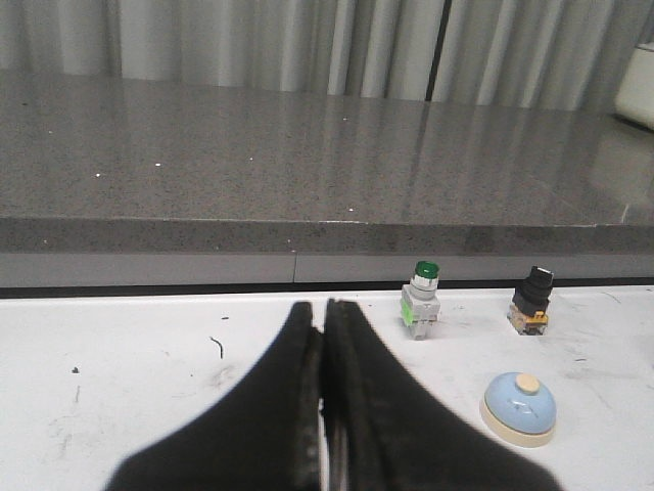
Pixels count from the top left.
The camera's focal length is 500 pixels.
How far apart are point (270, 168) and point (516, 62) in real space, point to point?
805 mm
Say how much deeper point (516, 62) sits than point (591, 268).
529 mm
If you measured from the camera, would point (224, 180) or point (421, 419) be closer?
point (421, 419)
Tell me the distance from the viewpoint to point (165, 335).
500 mm
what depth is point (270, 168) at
675 mm
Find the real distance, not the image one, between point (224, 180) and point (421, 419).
575 mm
